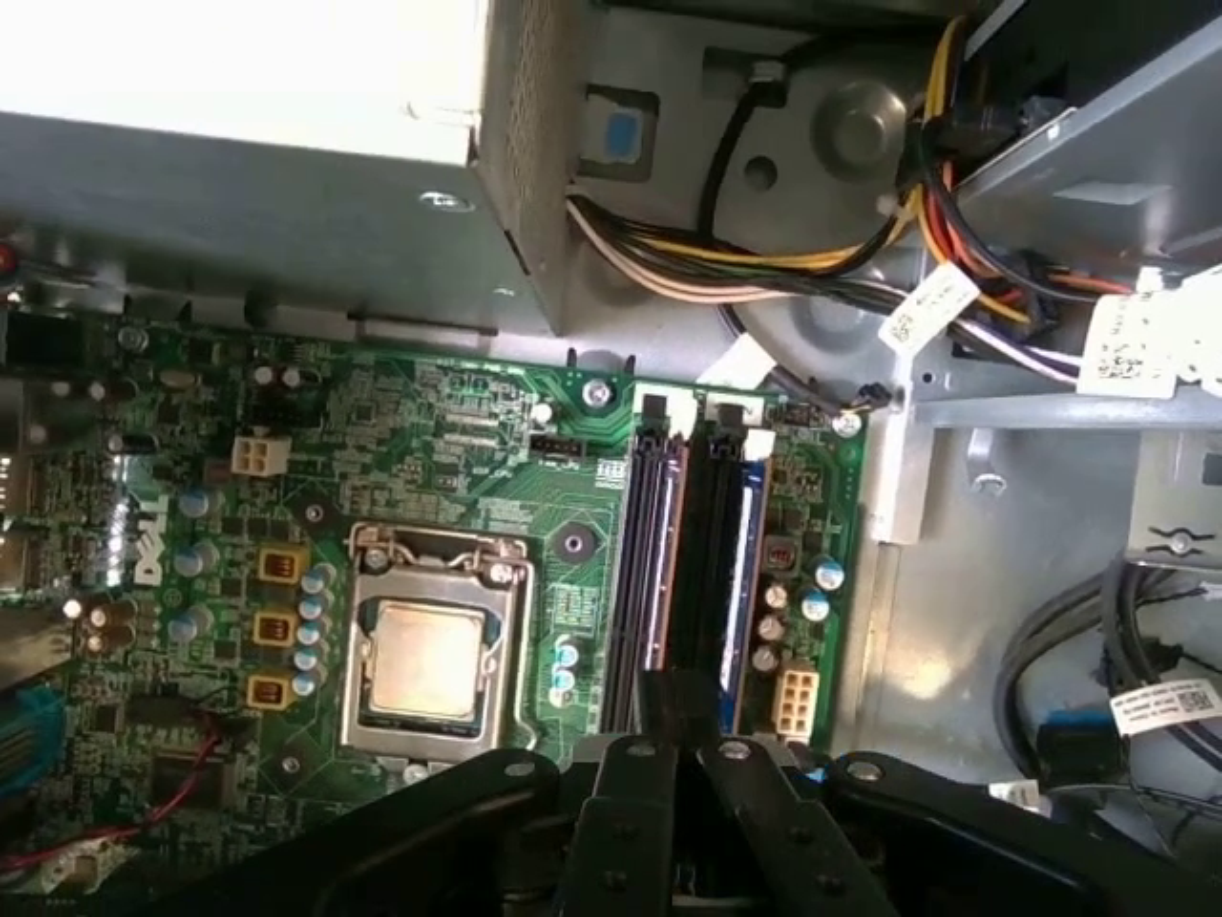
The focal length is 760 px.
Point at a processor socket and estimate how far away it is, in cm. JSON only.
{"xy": [443, 597], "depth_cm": 21.4}
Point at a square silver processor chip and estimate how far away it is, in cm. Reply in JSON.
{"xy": [422, 669], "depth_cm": 21.4}
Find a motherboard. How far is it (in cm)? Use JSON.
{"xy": [329, 568], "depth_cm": 21.5}
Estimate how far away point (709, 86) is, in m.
0.22
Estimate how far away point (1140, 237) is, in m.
0.19
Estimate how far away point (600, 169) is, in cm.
21.9
